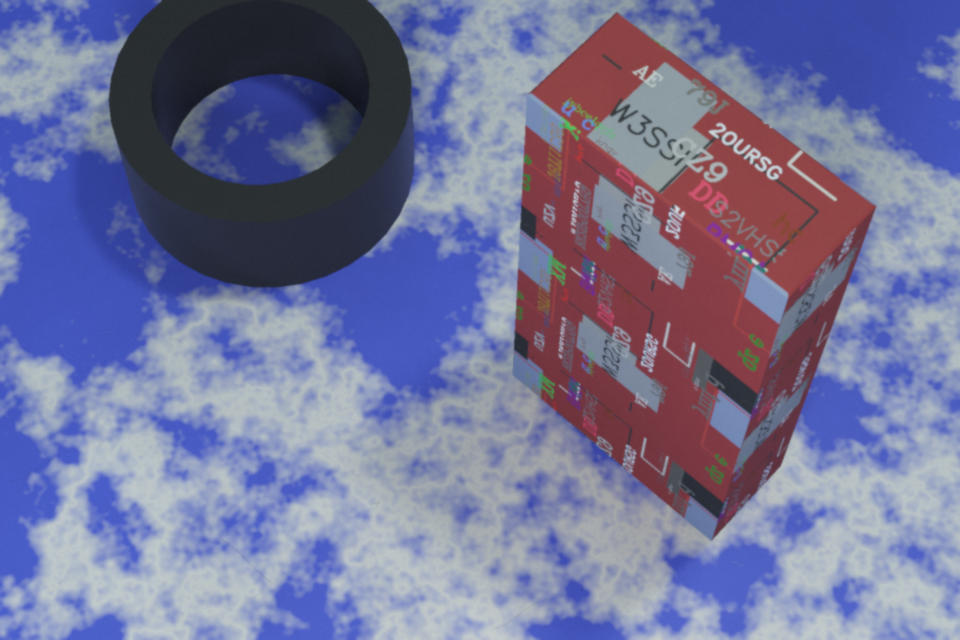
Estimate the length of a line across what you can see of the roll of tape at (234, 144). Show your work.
True size ~ 10.3 cm
Endpoints: (117, 144), (413, 144)
Apparent size = 413 - 117 = 296 px
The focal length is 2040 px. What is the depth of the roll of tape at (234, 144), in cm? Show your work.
Depth = focal length * true size / apparent size = 2040 * 10.3 / 296 = 71.0 cm
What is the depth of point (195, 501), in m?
0.695
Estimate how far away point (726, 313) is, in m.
0.559
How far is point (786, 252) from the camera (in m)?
0.532
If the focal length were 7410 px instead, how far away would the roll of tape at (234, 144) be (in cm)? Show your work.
Depth = focal length * true size / apparent size = 7410 * 10.3 / 296 = 257.8 cm
